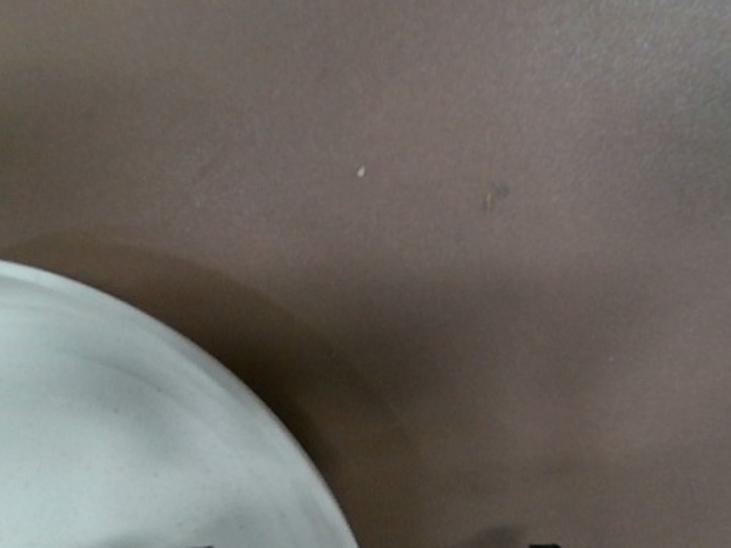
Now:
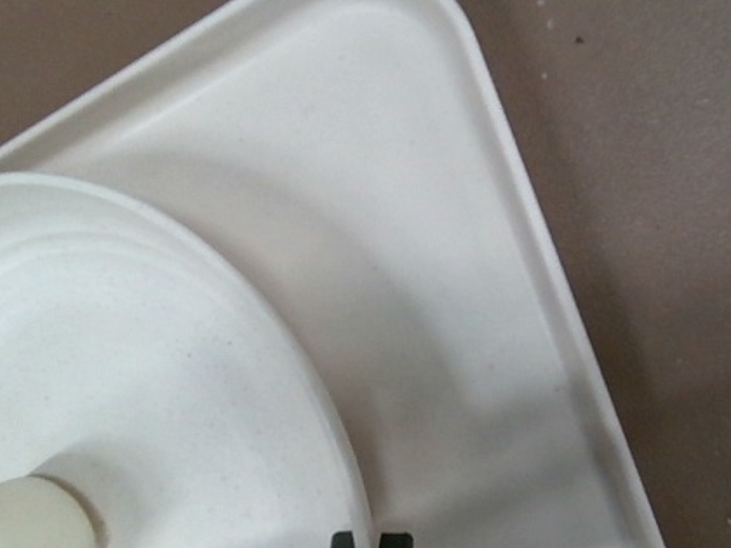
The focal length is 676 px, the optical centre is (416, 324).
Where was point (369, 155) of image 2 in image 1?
out of view
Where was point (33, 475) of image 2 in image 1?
out of view
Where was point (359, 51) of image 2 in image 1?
out of view
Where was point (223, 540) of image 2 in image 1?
out of view
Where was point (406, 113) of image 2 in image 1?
out of view
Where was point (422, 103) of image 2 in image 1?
out of view
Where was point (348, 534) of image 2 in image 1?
on the gripper
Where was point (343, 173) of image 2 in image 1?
out of view
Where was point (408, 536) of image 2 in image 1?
on the gripper
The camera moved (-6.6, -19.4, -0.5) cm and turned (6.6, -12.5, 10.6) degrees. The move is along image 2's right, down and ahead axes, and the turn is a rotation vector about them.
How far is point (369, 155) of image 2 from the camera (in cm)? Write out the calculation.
Match in image 1: out of view, so can't triangulate
Depth ≈ 16.0 cm
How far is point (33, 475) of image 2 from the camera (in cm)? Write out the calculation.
Match in image 1: out of view, so can't triangulate
Depth ≈ 19.5 cm
